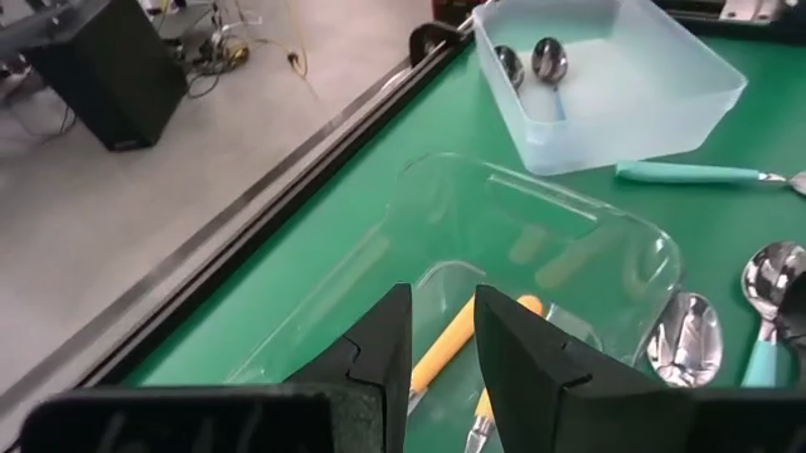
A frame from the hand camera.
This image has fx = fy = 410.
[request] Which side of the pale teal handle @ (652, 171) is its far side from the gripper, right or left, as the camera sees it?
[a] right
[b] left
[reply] [a]
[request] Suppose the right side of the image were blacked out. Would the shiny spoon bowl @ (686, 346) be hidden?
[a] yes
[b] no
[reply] [a]
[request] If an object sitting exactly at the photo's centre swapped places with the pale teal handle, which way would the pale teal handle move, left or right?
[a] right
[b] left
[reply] [b]
